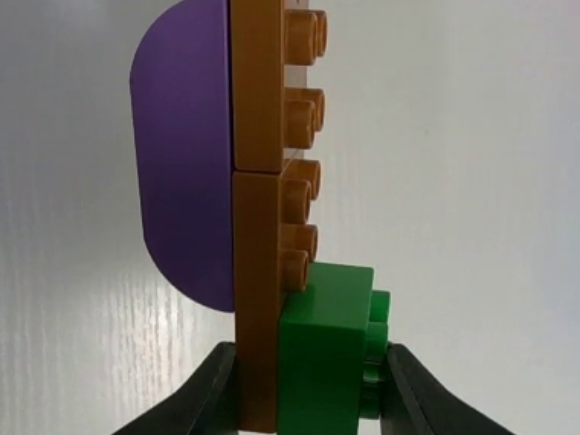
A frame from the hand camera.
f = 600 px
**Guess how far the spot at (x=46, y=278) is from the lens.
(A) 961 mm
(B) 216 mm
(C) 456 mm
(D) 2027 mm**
(B)

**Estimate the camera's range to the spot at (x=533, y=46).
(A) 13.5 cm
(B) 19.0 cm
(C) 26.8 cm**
(C)

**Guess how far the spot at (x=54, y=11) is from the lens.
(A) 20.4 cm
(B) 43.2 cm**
(A)

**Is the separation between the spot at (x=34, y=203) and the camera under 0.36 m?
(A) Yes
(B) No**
(A)

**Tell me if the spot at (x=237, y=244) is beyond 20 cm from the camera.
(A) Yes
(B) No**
(B)

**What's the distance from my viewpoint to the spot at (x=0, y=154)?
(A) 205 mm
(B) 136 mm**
(A)

